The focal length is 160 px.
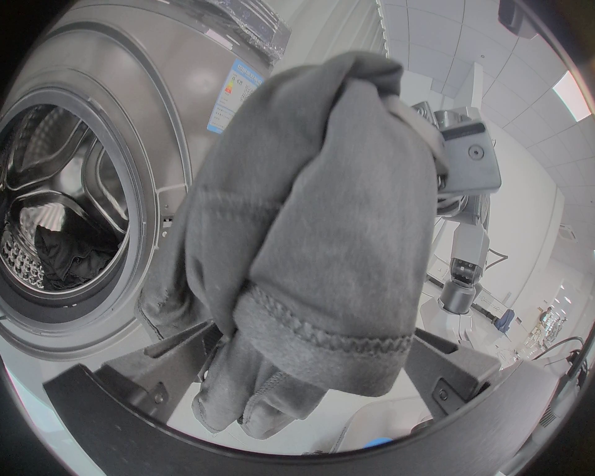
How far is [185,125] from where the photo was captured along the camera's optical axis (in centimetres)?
14.6

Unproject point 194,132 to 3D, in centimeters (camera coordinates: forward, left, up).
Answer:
(16.0, 13.0, 13.4)

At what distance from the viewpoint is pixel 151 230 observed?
17.8 cm

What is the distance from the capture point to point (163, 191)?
170 mm

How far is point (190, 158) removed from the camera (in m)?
0.175

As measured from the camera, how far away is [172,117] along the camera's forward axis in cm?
12.9

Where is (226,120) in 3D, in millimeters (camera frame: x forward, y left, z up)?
(183, 99, 165)

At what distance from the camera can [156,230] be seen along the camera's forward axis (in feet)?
0.603

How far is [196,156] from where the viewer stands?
0.592ft

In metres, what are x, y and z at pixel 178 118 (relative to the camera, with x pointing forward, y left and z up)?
(0.134, 0.141, 0.141)

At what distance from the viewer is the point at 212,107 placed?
15.7cm

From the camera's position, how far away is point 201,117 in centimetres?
15.5
